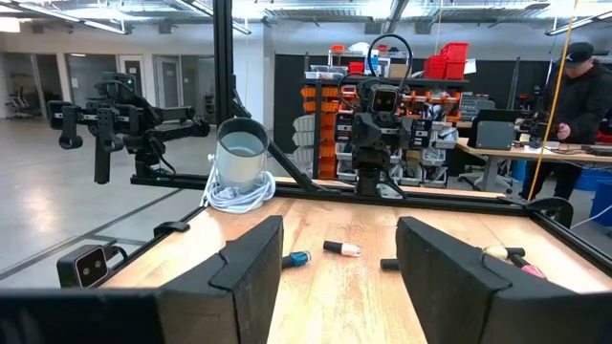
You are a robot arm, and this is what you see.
- How far from pixel (x=5, y=185) is pixel (x=147, y=202)? In feet, please.
- 5.7 ft
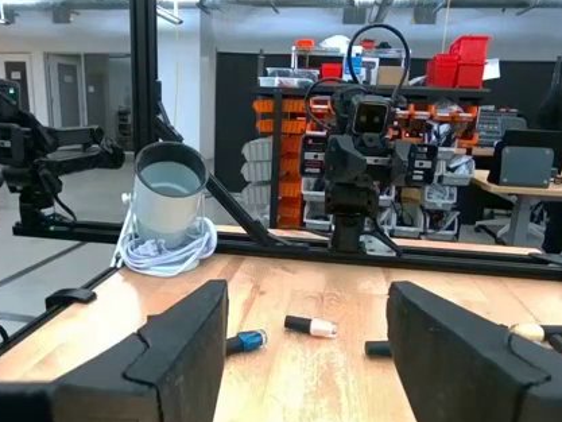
- How far from pixel (x=158, y=126) is pixel (x=295, y=305)? In feet, please.
- 1.2 ft
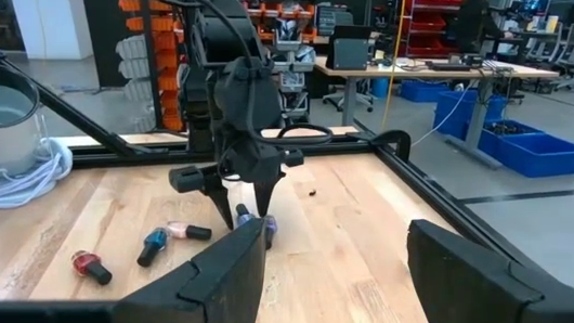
- How far from pixel (x=151, y=127) is pixel (x=486, y=106)? In feet, please.
- 8.7 ft
